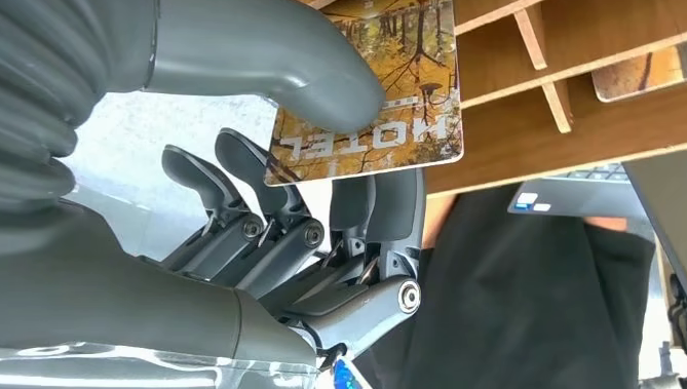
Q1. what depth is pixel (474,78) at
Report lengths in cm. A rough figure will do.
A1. 14 cm

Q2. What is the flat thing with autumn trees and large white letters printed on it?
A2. A hotel card

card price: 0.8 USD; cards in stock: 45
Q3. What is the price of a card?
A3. The price of a card is 0.8 USD.

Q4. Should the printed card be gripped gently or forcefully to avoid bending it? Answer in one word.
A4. Gently

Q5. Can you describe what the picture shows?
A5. A dark grey robot hand holds a printed card next to a wooden rack with slots, with a person in dark clothing and a laptop in the background.

